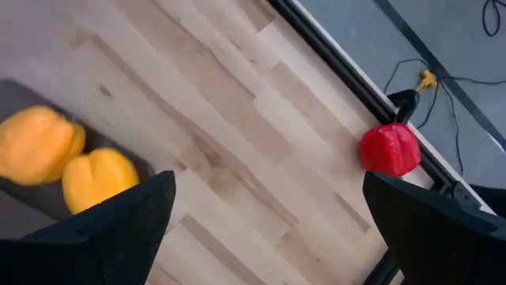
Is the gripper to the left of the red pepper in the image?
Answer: yes
